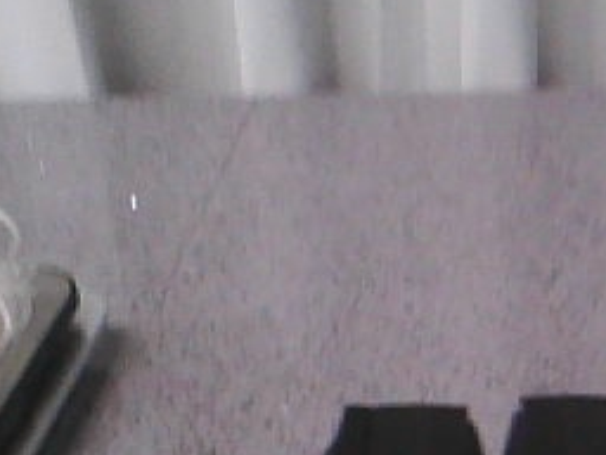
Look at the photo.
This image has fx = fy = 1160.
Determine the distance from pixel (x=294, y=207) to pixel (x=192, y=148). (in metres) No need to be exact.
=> About 0.10 metres.
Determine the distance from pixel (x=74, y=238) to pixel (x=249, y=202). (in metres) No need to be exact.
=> About 0.08 metres.
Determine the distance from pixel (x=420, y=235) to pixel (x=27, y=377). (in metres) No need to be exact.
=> About 0.20 metres.
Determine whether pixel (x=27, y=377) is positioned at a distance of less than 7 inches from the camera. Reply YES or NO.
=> NO
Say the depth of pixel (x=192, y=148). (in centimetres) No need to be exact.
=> Maybe 66 centimetres.
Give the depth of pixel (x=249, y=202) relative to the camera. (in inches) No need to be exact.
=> Looks like 23 inches.
